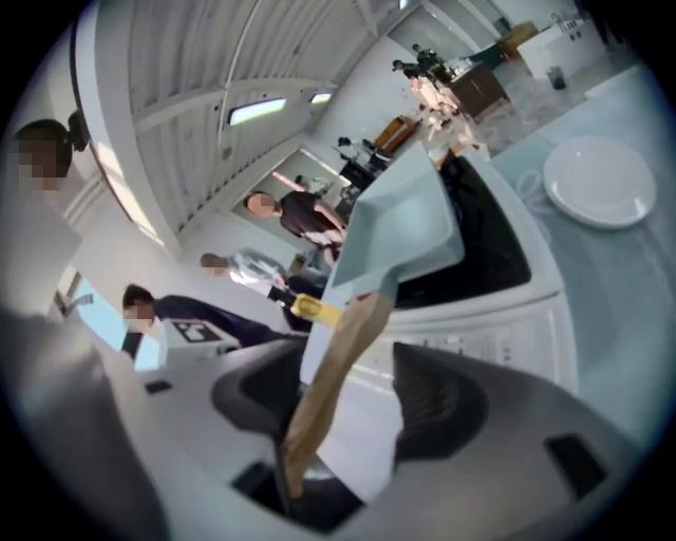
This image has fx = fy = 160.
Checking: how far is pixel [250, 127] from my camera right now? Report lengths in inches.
81.2

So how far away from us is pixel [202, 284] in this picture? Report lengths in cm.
199.2

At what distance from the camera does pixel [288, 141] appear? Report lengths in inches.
159.2

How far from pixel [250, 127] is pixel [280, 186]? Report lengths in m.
1.597

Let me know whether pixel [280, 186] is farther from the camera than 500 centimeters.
No.

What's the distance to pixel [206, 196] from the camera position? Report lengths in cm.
215.8

